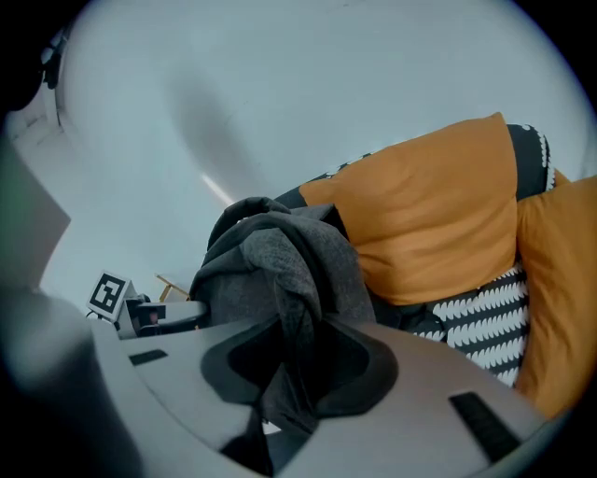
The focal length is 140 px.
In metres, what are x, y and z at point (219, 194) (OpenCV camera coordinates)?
(-0.340, -0.194, 0.534)

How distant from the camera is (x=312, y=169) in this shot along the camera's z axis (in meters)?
0.39

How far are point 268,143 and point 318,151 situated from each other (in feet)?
0.48

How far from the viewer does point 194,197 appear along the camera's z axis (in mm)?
569

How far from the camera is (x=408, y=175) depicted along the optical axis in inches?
7.92

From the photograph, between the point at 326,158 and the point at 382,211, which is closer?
the point at 382,211

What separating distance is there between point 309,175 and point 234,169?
26.2 centimetres

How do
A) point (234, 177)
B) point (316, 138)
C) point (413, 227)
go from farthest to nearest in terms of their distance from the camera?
1. point (234, 177)
2. point (316, 138)
3. point (413, 227)

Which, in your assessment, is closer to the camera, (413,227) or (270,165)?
(413,227)

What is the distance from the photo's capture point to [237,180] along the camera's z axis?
0.47 meters

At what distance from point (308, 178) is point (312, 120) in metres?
0.17

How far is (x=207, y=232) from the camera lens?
0.78m

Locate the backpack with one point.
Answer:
[280,258]

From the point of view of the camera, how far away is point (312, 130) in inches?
12.01

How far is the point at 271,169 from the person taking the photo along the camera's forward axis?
0.41 metres

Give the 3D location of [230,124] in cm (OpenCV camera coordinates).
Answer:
(-20.1, -33.7, 31.7)

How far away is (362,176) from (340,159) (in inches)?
5.64

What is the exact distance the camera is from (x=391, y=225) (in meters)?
0.23
